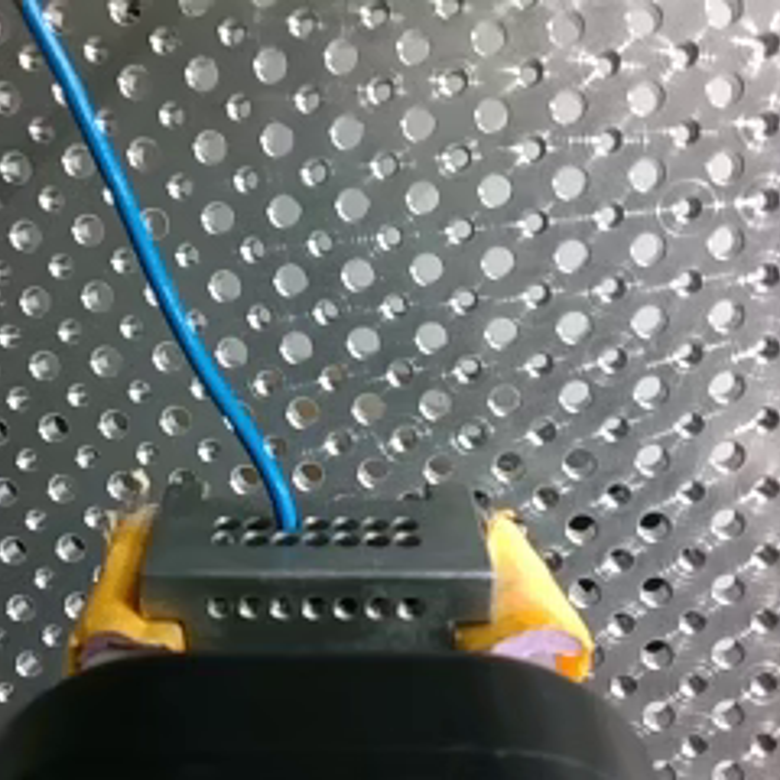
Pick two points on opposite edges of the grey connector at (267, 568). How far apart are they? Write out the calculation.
Physical span ≈ 4.4 cm
Edge pixels: (141, 567), (489, 572)
Span in pixels = √((489 − 141)² + (572 − 567)²) = 348 px
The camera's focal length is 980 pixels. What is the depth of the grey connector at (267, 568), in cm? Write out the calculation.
Depth = focal length × physical span / span in pixels = 980 × 4.4 / 348 = 12.4 cm
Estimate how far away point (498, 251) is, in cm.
27.8
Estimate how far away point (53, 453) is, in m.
0.312
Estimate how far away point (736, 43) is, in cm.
25.7
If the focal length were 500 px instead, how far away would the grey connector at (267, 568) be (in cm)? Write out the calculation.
Depth = focal length × physical span / span in pixels = 500 × 4.4 / 348 = 6.3 cm
